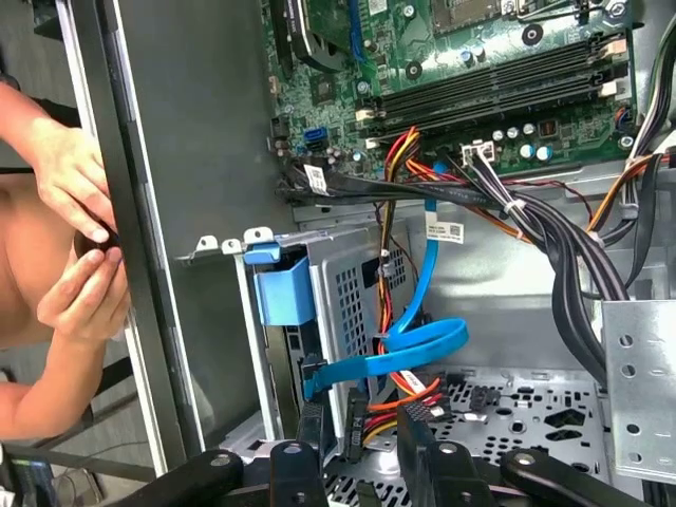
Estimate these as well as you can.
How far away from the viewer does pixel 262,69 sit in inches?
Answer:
13.3 in.
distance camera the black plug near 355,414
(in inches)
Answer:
6.2 in.
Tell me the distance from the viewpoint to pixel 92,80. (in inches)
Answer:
8.3 in.
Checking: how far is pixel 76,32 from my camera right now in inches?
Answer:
8.3 in.
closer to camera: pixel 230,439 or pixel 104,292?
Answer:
Pixel 230,439.
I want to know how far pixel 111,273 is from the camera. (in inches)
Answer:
17.5 in.
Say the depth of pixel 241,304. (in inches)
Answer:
11.6 in.
